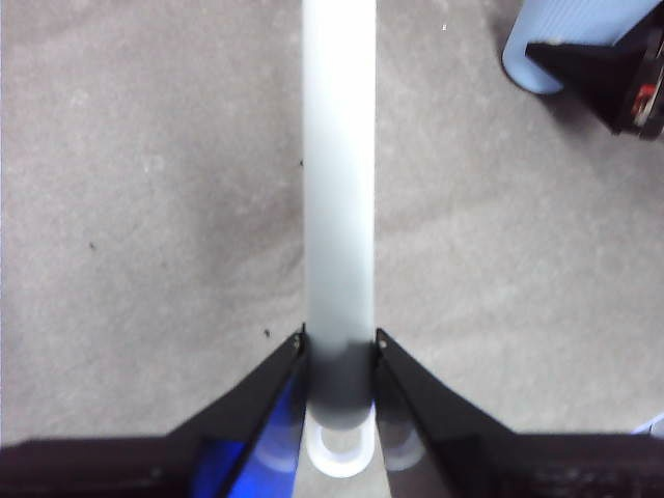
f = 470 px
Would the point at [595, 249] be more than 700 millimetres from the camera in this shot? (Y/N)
N
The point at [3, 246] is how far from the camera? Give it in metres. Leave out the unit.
0.294
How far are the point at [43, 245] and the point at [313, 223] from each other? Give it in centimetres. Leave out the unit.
25.7
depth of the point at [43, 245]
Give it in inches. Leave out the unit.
11.7
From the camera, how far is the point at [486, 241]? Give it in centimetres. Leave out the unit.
32.9
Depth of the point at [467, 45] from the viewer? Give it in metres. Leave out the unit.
0.379
